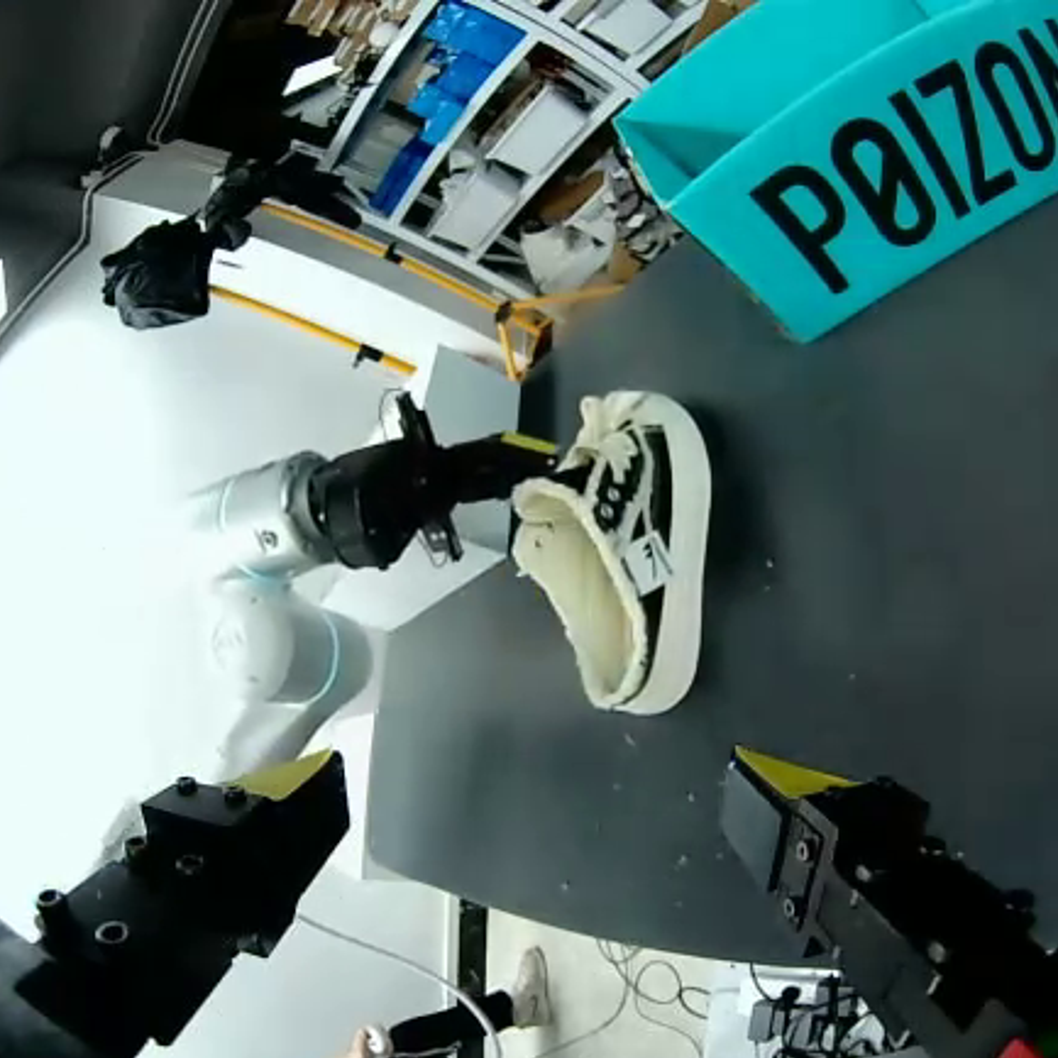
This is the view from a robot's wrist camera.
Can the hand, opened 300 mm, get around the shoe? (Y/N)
Y
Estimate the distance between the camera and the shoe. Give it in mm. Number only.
320
